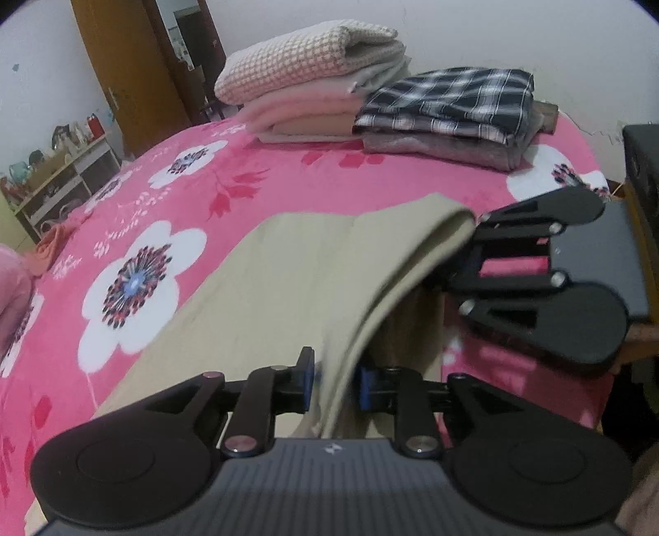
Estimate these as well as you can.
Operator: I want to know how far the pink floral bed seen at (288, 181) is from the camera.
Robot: ~43.6 cm
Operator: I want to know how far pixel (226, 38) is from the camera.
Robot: ~144.0 cm
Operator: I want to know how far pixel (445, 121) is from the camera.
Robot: ~32.0 cm
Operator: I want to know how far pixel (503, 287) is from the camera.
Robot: ~13.6 cm
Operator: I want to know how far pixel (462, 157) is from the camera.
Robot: ~33.8 cm
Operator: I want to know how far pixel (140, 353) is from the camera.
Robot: ~26.9 cm
